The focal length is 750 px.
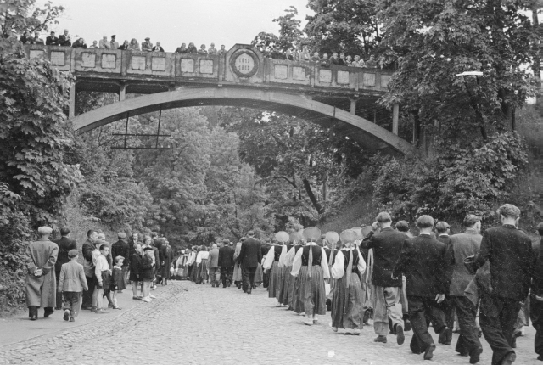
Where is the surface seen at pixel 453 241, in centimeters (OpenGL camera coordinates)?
(271, -88, -1118)

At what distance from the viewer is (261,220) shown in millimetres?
52844

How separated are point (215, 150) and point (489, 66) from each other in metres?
36.0

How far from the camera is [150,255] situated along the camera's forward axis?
760 inches

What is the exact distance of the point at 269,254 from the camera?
19.6 metres

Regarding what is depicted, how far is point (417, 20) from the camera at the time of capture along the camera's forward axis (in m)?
27.9

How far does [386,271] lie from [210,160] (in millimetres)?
49589

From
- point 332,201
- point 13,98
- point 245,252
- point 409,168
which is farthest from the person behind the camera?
point 332,201

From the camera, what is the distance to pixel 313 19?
3919cm

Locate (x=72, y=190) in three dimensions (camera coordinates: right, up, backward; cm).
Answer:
(-496, -20, -1872)

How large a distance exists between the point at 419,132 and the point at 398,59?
5541mm

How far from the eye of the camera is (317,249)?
14.1 metres

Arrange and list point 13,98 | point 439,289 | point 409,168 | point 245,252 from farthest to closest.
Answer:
point 409,168 > point 245,252 > point 13,98 > point 439,289

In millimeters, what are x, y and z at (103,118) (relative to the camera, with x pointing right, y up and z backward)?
(-7155, 2735, -32062)

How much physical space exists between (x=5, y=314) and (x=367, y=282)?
268 inches

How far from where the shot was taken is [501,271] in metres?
8.98

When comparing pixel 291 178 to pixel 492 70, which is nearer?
pixel 492 70

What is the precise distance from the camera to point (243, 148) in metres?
43.1

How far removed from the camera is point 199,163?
53.6 metres

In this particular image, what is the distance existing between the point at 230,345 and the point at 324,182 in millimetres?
33721

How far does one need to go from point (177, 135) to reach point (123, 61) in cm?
2059

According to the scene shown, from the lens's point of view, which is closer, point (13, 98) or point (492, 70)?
point (13, 98)
